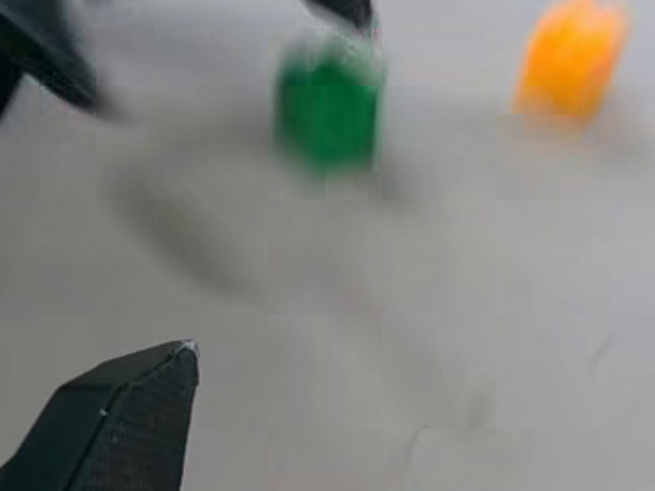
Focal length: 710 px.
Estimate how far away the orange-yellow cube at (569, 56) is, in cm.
30.8
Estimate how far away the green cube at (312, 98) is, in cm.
25.9
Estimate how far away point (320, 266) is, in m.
0.234
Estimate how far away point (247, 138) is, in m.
0.280
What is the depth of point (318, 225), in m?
0.249
